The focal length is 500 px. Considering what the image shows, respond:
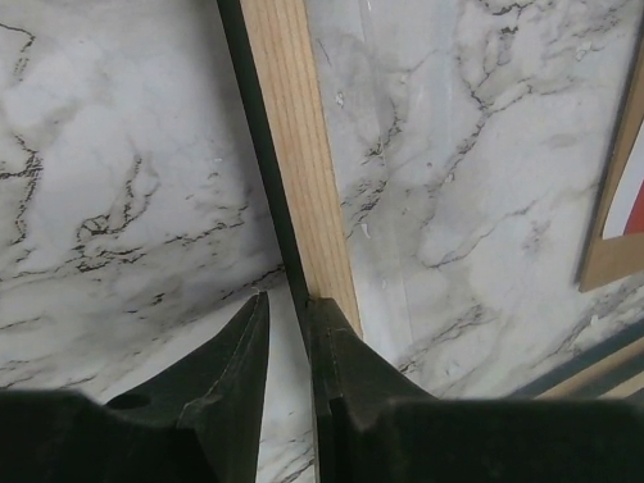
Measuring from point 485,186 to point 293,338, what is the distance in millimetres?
91

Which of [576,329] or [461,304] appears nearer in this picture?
[461,304]

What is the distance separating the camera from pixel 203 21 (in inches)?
4.83

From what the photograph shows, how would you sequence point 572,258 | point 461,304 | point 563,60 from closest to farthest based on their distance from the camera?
point 563,60 < point 461,304 < point 572,258

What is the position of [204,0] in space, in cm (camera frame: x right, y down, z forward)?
(-2.8, -5.8, 12.1)

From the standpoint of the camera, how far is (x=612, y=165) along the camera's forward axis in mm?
211

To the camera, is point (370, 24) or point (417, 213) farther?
point (417, 213)

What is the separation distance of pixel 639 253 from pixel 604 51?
0.110 meters

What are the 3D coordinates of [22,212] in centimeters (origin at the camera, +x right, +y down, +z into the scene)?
(-7.4, -0.7, 12.2)

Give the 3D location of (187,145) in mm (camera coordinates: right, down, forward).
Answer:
(-36, -26, 134)

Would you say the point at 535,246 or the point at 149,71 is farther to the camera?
the point at 535,246

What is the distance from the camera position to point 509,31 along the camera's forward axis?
164 mm

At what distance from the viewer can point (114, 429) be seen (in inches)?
1.35

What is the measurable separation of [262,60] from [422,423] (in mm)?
104

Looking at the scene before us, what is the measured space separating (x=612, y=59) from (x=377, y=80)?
0.337ft

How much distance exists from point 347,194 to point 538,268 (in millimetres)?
111

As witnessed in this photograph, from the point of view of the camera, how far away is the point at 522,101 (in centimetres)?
17.9

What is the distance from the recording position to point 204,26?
123 millimetres

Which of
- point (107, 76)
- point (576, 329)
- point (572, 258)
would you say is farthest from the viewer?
point (576, 329)

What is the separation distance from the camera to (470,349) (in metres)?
0.228

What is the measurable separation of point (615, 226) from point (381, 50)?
14.9cm

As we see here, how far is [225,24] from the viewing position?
12.4 centimetres

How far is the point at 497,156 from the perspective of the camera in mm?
185
